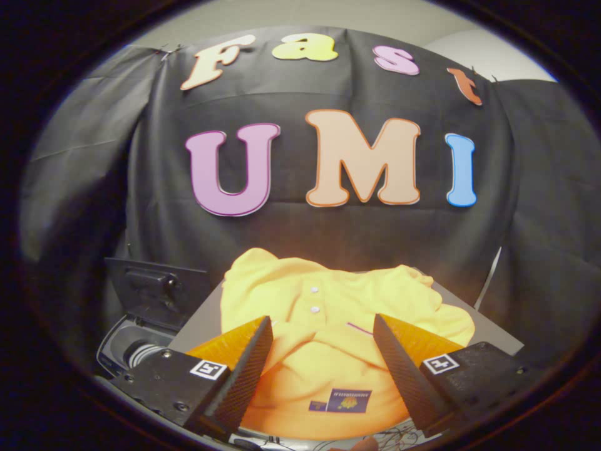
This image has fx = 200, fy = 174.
**Question:** How far does the grey board located at (198, 326) lie from the point of view of this shot? In millimetres, please.
**Answer:** 192 millimeters

**Question:** Tell me how far into the scene the surface at (464, 312) sits, measured from the camera. In millimetres, please.
**Answer:** 142 millimeters

**Question:** Which of these two is further from the camera: the surface at (350, 186), the surface at (454, 328)?
**Answer:** The surface at (350, 186)

**Question:** Tell me the distance from the viewpoint to the surface at (317, 191). In millimetres, please.
**Answer:** 536 millimeters

**Question:** what is distance of the surface at (429, 129) to the camera
In millimetres, please.
**Answer:** 480 millimeters

**Question:** Camera-to-surface at (479, 233) range? In millimetres, please.
**Answer:** 545 millimeters

**Question:** Along the viewing direction, how far away is the surface at (263, 351)? In millimetres, please.
**Answer:** 108 millimeters

